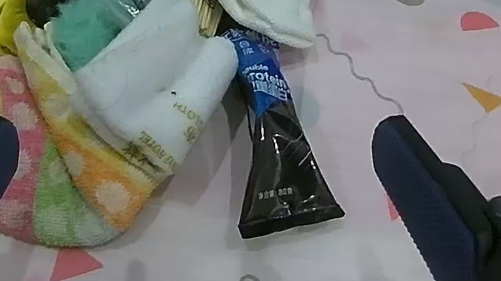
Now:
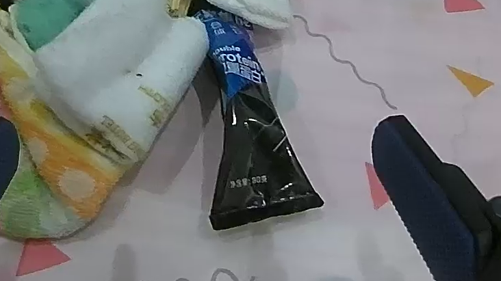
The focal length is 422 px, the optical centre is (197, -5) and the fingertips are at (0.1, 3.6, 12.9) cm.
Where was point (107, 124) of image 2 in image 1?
[144, 140]
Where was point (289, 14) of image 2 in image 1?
[313, 33]
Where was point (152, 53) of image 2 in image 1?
[186, 72]
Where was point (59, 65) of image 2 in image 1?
[99, 85]
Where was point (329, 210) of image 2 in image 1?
[349, 220]
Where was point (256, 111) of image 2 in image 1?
[283, 127]
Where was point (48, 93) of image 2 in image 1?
[88, 110]
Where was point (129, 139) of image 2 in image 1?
[165, 153]
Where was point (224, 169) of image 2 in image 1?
[252, 182]
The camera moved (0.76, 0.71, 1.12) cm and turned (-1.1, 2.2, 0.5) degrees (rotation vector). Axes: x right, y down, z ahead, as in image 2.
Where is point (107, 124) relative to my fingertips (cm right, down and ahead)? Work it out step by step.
In image 1: (144, 140)
Lens distortion: too large to triangulate
Estimated depth ≈ 16.3 cm
Right of the camera ≈ -3.6 cm
Down from the camera ≈ 5.3 cm
Offset = (right, down, depth) - fingertips = (-3.6, 5.3, 16.3) - (0.1, 3.6, 12.9) = (-3.7, 1.7, 3.4) cm
Between the fingers? no
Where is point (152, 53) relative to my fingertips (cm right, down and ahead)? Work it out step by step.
In image 1: (186, 72)
Lens distortion: small
Without the rotation = (186, 72) rotated by (1.1, -2.2, -0.5) degrees = (170, 64)
Parallax in x = 170 - 152 = 18 px
Pixels from centre = 170 - 197 = -27 px
Depth = (focal length × move right - pixels from centre × move ahead) / parallax = (422 × 0.76 - (-27) × 1.12) / 18 = (320.72 - (-30.24)) / 18 = 350.96 / 18 = 19.5 cm
Right of the camera = (x - centre x) × depth / focal length = (152 - 197) × 19.5 / 422 = -2.1 cm
Down from the camera = (y - centre y) × depth / focal length = (53 - (-5)) × 19.5 / 422 = 2.7 cm
Offset = (right, down, depth) - fingertips = (-2.1, 2.7, 19.5) - (0.1, 3.6, 12.9) = (-2.2, -0.9, 6.6) cm
Between the fingers? no
